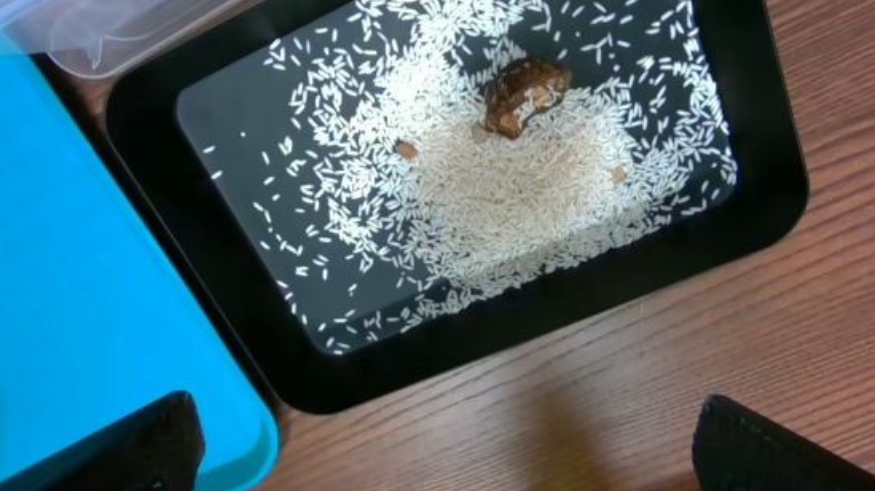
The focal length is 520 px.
in-hand camera vertical offset from the gripper axis to the brown food scrap @ (536, 77): 0.04 metres up
TCP lateral offset to the black tray @ (324, 383): 0.07 metres to the left
the brown food scrap @ (536, 77) distance along gripper axis: 0.17 metres
sideways move to the brown food scrap @ (536, 77): 0.04 metres to the right
the black tray @ (324, 383) distance along gripper axis: 0.15 metres
